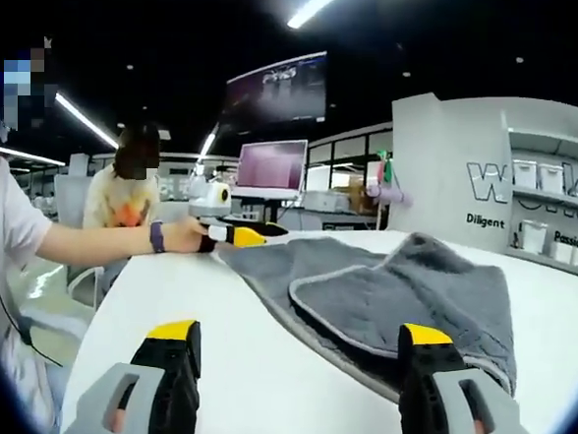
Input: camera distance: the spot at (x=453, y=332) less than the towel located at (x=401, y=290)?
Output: yep
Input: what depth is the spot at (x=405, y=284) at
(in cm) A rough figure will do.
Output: It's 23 centimetres away.
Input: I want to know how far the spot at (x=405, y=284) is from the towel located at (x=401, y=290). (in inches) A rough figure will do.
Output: I get 1 inch.
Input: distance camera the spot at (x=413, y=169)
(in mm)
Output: 2379 millimetres from the camera.
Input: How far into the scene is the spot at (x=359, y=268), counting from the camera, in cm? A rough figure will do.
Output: Around 29 centimetres.
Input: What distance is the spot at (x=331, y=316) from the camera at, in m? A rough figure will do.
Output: Around 0.17 metres.
